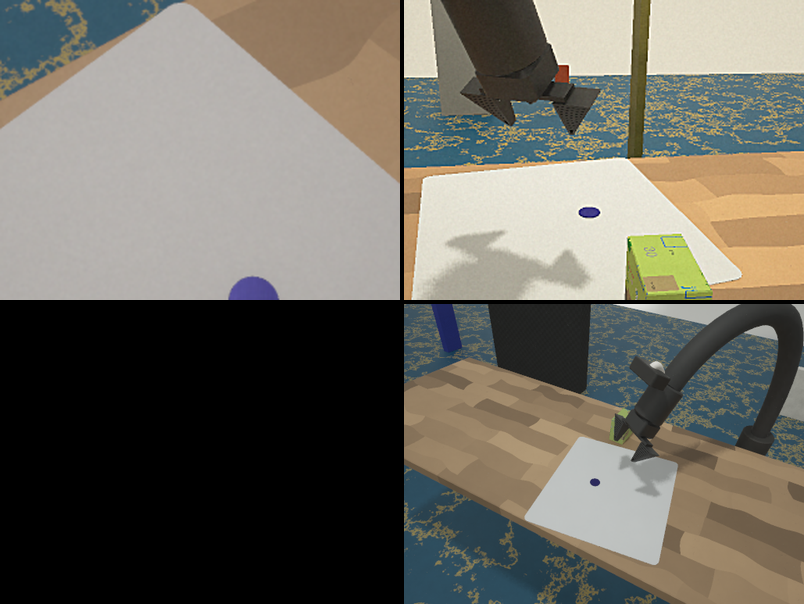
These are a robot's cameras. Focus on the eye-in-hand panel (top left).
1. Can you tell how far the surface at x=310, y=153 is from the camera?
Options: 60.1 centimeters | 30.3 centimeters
30.3 centimeters
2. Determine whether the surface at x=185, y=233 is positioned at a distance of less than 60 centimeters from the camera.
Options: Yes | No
Yes
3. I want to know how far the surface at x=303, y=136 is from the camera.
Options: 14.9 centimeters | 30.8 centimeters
30.8 centimeters
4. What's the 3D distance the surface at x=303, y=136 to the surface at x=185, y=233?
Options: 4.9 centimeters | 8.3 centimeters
8.3 centimeters
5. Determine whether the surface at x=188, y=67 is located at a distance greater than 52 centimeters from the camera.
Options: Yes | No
No
